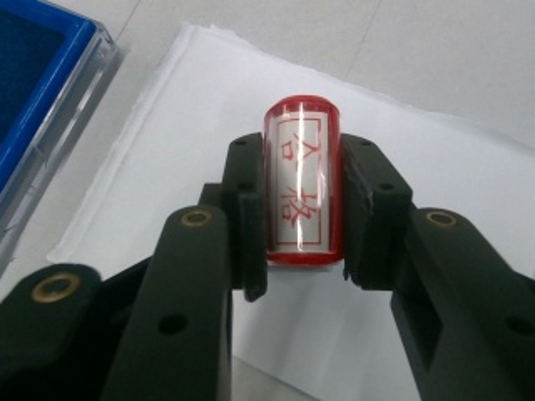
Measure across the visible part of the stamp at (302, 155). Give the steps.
True span ≈ 4.6 cm
Opposite edges: (302, 96), (302, 264)
Span in pixels = 264 - 96 = 168 px
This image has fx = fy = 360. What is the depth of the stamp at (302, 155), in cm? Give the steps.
Distance from the camera = focal length · true span / span in pixels = 360 · 4.6 / 168 = 9.9 cm
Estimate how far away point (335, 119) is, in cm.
10.1
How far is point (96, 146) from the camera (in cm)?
13.8
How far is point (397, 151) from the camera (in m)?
0.134
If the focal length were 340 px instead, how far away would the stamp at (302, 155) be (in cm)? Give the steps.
Distance from the camera = focal length · true span / span in pixels = 340 · 4.6 / 168 = 9.3 cm
